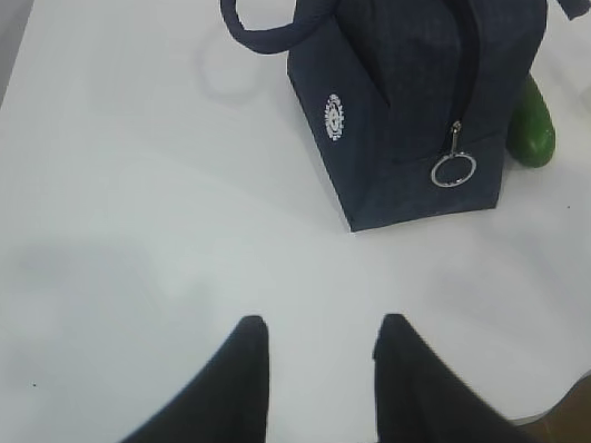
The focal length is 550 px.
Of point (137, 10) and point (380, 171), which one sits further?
point (137, 10)

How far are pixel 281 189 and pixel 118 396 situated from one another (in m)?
0.208

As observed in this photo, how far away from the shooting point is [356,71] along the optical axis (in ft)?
1.236

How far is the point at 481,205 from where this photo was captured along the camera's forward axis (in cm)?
44.3

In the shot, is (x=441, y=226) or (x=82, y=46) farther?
(x=82, y=46)

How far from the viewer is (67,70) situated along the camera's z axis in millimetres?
597

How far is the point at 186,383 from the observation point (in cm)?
38.6

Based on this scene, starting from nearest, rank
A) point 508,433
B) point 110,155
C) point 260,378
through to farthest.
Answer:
1. point 508,433
2. point 260,378
3. point 110,155

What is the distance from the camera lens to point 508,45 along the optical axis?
32.6 cm

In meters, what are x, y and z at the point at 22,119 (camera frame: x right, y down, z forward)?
(-0.271, -0.102, 0.556)

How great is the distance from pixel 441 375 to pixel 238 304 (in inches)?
13.28

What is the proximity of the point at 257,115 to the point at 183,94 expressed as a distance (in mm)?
86

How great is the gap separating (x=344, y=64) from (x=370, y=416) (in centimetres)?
24.6

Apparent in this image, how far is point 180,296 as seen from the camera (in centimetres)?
42.7

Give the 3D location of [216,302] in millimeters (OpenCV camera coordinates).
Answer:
(-60, 62, 422)

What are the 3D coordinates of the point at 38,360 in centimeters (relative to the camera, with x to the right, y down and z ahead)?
(-18.4, 9.9, 40.5)

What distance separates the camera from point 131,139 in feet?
1.740

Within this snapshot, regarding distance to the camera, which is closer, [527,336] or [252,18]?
[527,336]

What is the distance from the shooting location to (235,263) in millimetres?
441

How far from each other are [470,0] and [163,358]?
0.312 metres

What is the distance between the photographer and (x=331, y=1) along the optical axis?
34.0 centimetres

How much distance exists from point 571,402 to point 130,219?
1.194 feet

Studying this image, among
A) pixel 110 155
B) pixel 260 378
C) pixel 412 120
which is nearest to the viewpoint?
pixel 260 378
